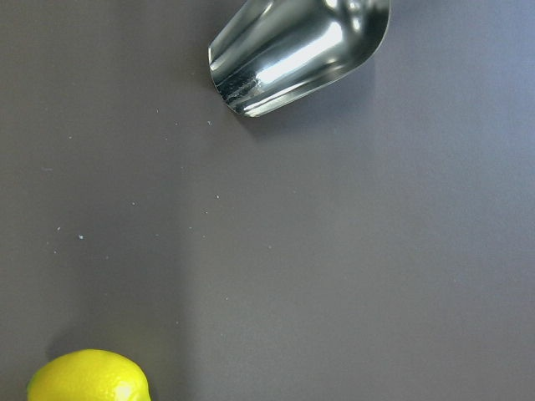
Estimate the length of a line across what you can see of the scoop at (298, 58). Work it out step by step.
Physical size: about 12.3 cm
Opposite edges: (209, 58), (367, 58)
Size in pixels = 367 - 209 = 158 px
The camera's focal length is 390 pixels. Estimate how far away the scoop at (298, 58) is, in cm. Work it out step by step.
Distance = focal length * physical size / size in pixels = 390 * 12.3 / 158 = 30.4 cm
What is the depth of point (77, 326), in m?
0.322
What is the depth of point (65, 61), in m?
0.320
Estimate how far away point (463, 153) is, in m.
0.333
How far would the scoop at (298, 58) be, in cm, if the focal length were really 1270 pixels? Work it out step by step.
Distance = focal length * physical size / size in pixels = 1270 * 12.3 / 158 = 98.9 cm
